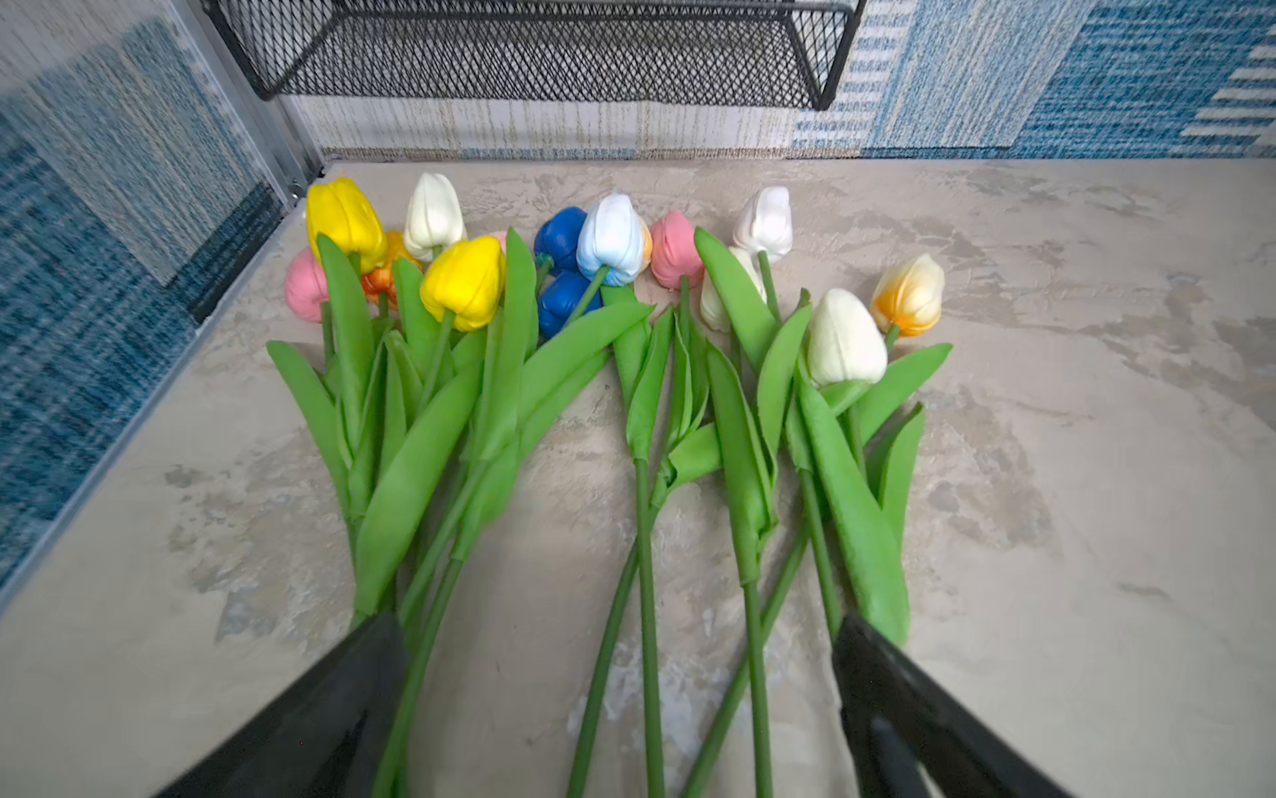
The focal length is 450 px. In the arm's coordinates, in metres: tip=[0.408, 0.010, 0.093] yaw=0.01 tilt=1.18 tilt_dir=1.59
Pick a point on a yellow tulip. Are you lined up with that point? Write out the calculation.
Yellow tulip: at (339, 209)
Going straight down, the gripper lands at: (611, 705)
Offset right in the image ≈ -0.130 m
Offset up in the image ≈ 0.181 m
Image right, in the arm's axes = (cos(yaw), sin(yaw)) = (cos(0.01), sin(0.01)) = (1.000, 0.010)
Image up, in the arm's axes = (-sin(yaw), cos(yaw)) = (-0.010, 1.000)
Move = offset right × image right + offset up × image up = -0.130 × (1.000, 0.010) + 0.181 × (-0.010, 1.000) = (-0.132, 0.180) m
Goal = tip + move = (0.408, 0.010) + (-0.132, 0.180) = (0.276, 0.190) m
Distance to move = √((-0.132)² + 0.180²) = 0.223 m
Lined up (within 0.02 m)? 0.223 ≥ 0.02, so no
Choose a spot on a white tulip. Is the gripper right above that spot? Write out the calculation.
White tulip: at (848, 347)
Going straight down, the gripper lands at: (611, 705)
Offset right in the image ≈ 0.106 m
Offset up in the image ≈ 0.117 m
Image right, in the arm's axes = (cos(yaw), sin(yaw)) = (cos(0.01), sin(0.01)) = (1.000, 0.010)
Image up, in the arm's axes = (-sin(yaw), cos(yaw)) = (-0.010, 1.000)
Move = offset right × image right + offset up × image up = 0.106 × (1.000, 0.010) + 0.117 × (-0.010, 1.000) = (0.105, 0.118) m
Goal = tip + move = (0.408, 0.010) + (0.105, 0.118) = (0.513, 0.128) m
Distance to move = √(0.105² + 0.118²) = 0.158 m
Lined up (within 0.02 m)? 0.158 ≥ 0.02, so no
